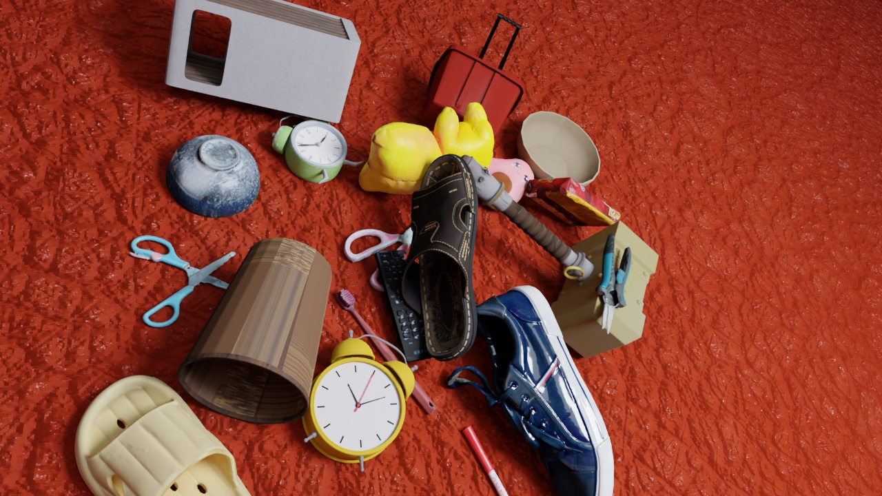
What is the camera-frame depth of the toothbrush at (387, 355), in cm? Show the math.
Edges: (339, 291), (434, 411)
Physical size across the line of sight ≈ 18.9 cm
Apparent size = √((434 − 339)² + (411 − 291)²) = 153 px
Focal length ≈ 630 px
Depth = focal length × physical size ÷ apparent size = 630 × 18.9 ÷ 153 = 77.8 cm
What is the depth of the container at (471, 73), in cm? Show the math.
Edges: (497, 14), (497, 133)
Physical size across the line of sight ≈ 19.1 cm
Apparent size = 133 − 14 = 119 px
Depth = focal length × physical size ÷ apparent size = 630 × 19.1 ÷ 119 = 101.1 cm
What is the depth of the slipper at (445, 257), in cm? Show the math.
Edges: (442, 155), (440, 360)
Physical size across the line of sight ≈ 25.5 cm
Apparent size = √((442 − 440)² + (360 − 155)²) = 205 px
Depth = focal length × physical size ÷ apparent size = 630 × 25.5 ÷ 205 = 78.4 cm
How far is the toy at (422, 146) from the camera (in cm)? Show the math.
Edges: (359, 175), (494, 136)
Physical size across the line of sight ≈ 20.0 cm
Apparent size = √((494 − 359)² + (175 − 136)²) = 141 px
Depth = focal length × physical size ÷ apparent size = 630 × 20.0 ÷ 141 = 89.4 cm
